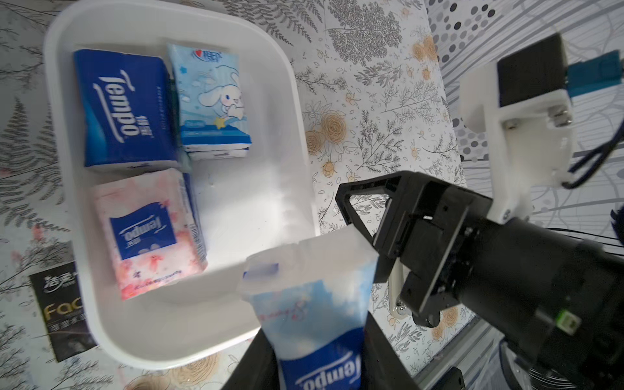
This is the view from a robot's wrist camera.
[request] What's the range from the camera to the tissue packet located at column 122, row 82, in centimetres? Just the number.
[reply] 14.3
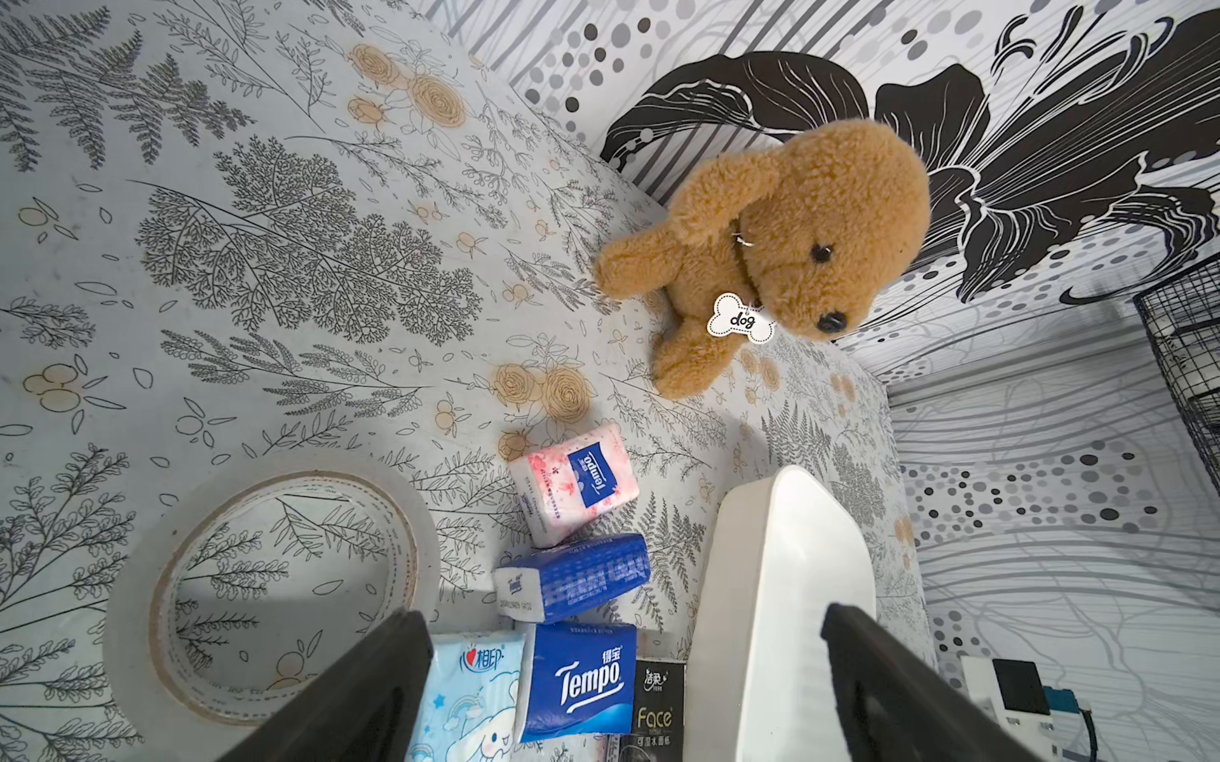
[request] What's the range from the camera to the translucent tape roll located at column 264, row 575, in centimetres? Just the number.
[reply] 18.5
